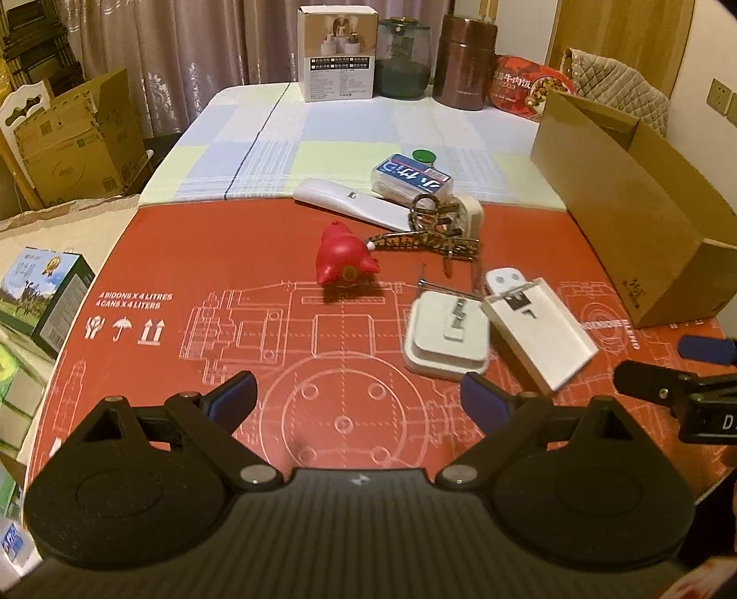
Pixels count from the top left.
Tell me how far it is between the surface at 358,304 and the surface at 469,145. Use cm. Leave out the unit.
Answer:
36.3
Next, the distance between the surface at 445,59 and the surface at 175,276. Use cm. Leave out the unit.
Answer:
60.0
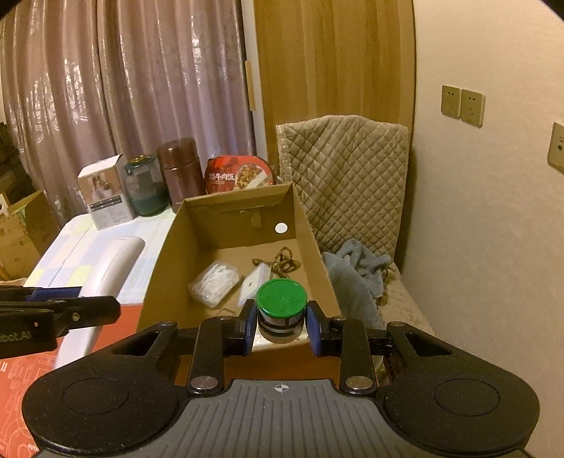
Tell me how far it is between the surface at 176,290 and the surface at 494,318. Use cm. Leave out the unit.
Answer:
75.4
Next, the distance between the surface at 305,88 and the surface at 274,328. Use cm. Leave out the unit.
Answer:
72.0
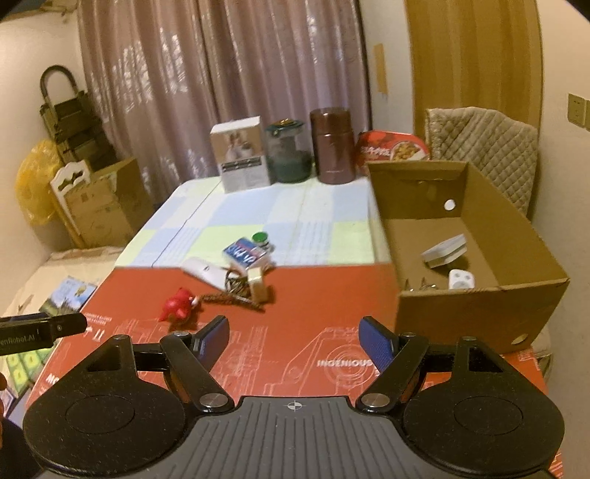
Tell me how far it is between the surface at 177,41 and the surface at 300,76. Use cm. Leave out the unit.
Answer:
80.1
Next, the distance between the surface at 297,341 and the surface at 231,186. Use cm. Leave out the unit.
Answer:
52.6
